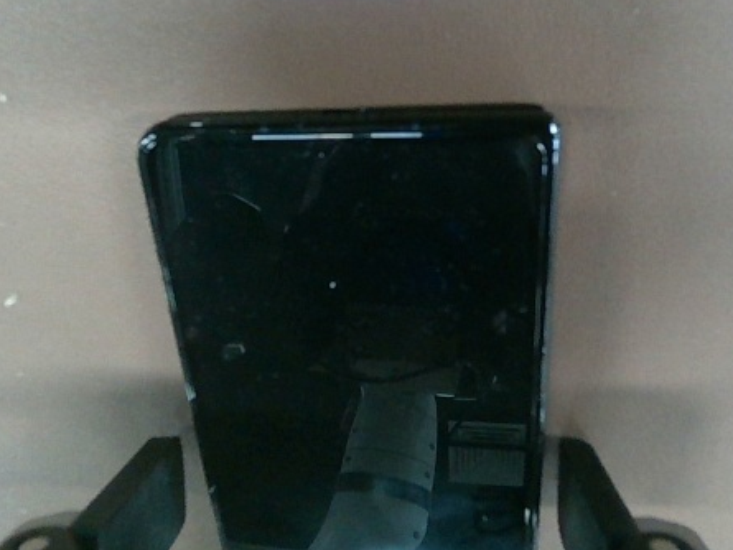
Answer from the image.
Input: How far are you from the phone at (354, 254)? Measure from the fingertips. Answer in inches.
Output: About 2.9 in straight-line.
